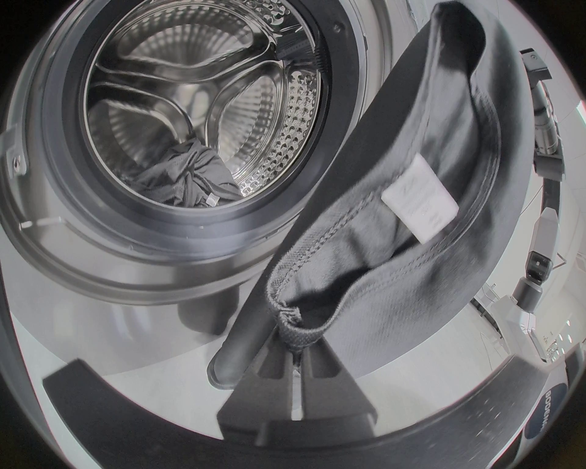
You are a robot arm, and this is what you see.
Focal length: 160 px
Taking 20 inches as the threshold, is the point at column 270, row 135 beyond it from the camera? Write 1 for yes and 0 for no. 0
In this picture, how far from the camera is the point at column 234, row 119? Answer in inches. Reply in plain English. Its depth is about 13.0 inches.
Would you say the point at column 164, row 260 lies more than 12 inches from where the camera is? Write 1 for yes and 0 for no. 0
